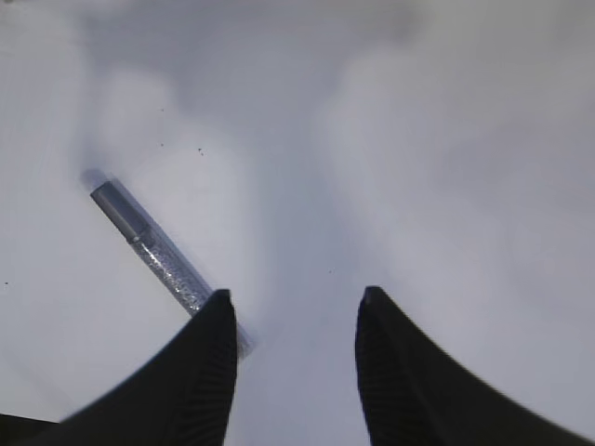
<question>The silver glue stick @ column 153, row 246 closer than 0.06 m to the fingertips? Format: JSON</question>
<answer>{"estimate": false}</answer>
